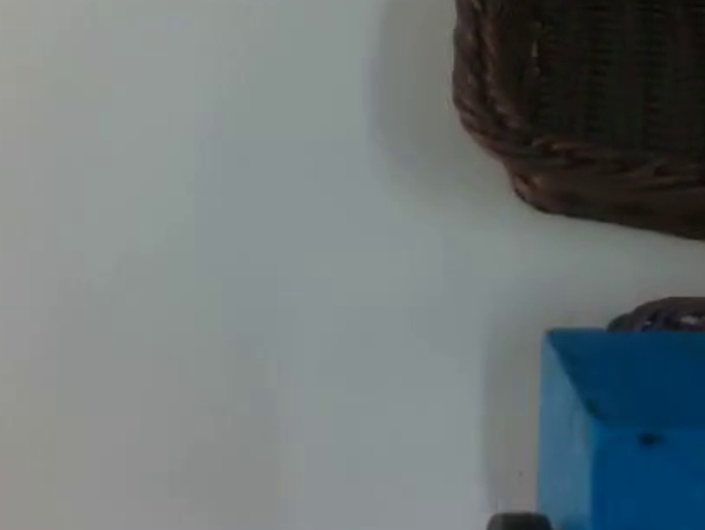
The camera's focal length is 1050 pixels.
For the spot at column 38, row 296 versus the spot at column 380, row 76, closer to the camera is the spot at column 38, row 296.
The estimated distance from the spot at column 467, row 429 to the spot at column 380, row 76 is 16cm.
From the viewpoint of this photo, the spot at column 467, row 429 is 38cm away.
